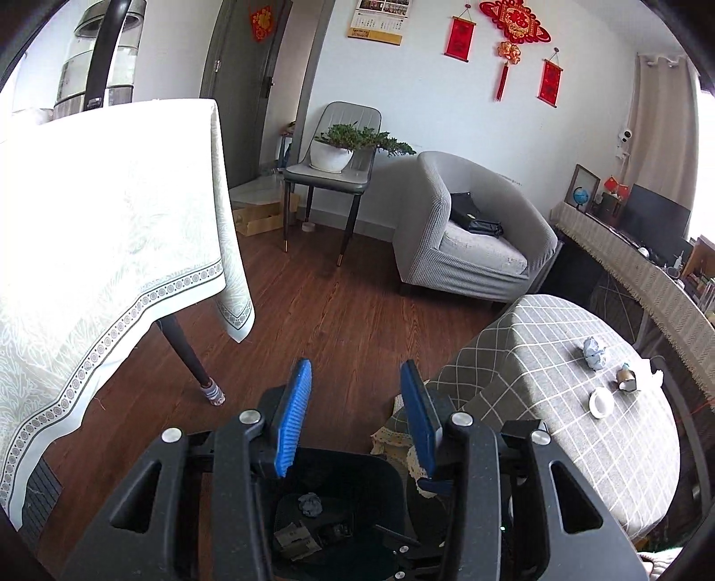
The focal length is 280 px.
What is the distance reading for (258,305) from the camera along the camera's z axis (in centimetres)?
104.5

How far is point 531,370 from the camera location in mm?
267

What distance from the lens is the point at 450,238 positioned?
1.06 m

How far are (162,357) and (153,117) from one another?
78.6 centimetres

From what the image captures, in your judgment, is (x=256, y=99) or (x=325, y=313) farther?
(x=256, y=99)

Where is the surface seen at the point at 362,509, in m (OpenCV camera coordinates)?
(0.015, 0.469, 0.470)

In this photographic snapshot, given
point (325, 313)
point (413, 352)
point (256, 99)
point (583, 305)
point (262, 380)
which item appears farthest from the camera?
point (256, 99)

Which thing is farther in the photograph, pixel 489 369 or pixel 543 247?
pixel 543 247

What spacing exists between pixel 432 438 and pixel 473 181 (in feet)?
5.34

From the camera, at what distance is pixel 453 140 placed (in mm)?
1360

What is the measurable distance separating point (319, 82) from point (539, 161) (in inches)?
57.22

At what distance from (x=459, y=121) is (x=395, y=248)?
889mm

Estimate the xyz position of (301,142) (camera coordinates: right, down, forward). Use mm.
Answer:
(-336, -967, 1513)

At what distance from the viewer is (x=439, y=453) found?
0.225ft

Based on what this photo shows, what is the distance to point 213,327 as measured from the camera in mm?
892

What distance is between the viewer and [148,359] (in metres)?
0.70

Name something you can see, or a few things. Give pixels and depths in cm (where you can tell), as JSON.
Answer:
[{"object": "grey armchair", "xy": [469, 233], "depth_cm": 117.1}, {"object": "white cloth", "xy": [111, 233]}, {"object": "crumpled bluish paper", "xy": [593, 352]}, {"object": "white round lid", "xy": [600, 402]}, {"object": "paper ball", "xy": [310, 504], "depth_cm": 48.0}, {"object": "dark leg", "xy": [190, 357], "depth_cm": 52.9}]

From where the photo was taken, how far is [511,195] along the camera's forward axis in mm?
1261
